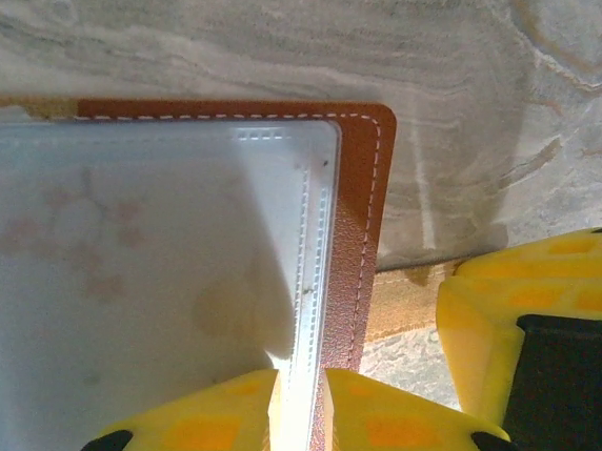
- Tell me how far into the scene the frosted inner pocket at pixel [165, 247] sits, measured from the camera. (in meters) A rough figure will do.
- The depth is 0.07 m.
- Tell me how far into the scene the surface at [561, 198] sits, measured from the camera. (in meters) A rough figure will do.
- The depth is 0.13 m.
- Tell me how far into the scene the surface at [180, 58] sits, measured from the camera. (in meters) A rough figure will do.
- The depth is 0.07 m.
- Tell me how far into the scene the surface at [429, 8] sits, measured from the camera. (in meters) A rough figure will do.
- The depth is 0.08 m.
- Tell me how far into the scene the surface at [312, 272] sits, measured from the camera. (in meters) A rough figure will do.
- The depth is 0.09 m.
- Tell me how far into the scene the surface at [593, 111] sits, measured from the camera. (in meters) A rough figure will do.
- The depth is 0.12 m.
